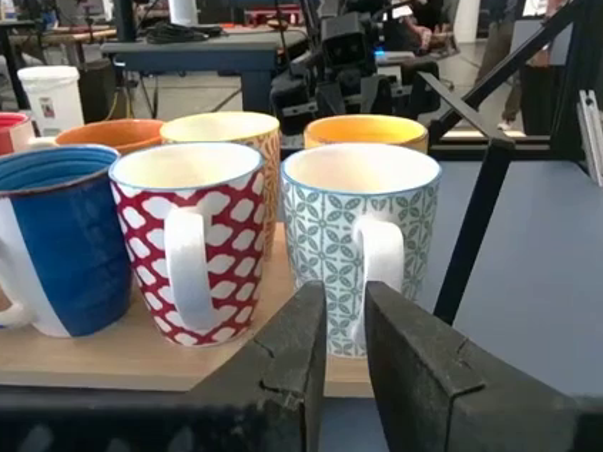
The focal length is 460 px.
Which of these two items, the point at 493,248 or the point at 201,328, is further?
the point at 493,248

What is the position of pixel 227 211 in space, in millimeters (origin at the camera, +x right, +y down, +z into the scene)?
(-37, -7, 233)

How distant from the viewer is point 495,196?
200 millimetres

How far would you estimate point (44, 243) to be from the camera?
24.6 centimetres

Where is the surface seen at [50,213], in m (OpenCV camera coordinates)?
(-0.130, -0.007, 0.239)

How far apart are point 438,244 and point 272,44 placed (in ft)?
2.556

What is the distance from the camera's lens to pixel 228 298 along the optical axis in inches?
10.15

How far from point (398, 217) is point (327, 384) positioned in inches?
4.10

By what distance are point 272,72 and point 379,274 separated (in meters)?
0.965

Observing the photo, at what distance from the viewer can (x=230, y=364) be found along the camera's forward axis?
0.066 metres

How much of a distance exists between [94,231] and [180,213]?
70 millimetres

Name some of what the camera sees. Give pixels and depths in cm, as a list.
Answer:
- filled tray [57,355]: 28.1 cm

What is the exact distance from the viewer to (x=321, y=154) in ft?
0.929

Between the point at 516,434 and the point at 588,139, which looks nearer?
the point at 516,434

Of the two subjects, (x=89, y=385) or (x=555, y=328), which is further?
(x=555, y=328)

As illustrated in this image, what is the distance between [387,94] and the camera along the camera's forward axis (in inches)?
20.40

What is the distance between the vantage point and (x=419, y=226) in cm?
23.4

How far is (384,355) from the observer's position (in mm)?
88
